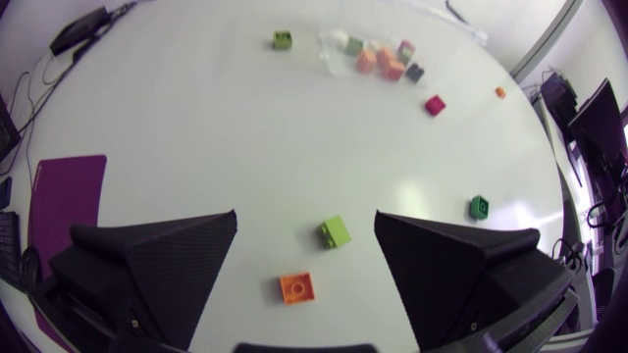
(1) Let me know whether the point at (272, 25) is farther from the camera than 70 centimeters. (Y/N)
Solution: N
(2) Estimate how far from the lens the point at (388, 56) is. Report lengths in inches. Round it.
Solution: The camera is 13 inches from the point at (388, 56).
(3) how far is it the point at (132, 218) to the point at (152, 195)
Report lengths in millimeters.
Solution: roughly 43 millimeters
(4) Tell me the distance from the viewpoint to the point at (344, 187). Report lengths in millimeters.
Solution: Maybe 280 millimeters.
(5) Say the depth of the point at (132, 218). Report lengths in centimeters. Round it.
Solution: 21 centimeters or so.
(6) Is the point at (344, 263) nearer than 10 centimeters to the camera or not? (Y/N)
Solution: N
